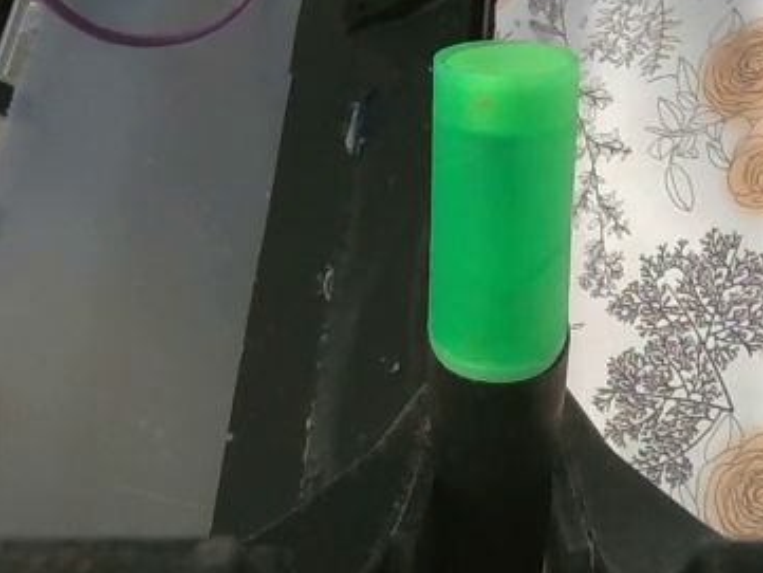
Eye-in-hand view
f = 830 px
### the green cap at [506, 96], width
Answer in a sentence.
The green cap at [506, 96] has a width of 1.5 cm.

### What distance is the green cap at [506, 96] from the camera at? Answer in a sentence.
From the lens, the green cap at [506, 96] is about 7.8 cm away.

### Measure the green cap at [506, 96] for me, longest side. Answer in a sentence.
From one end to the other, the green cap at [506, 96] is roughly 3.6 cm.

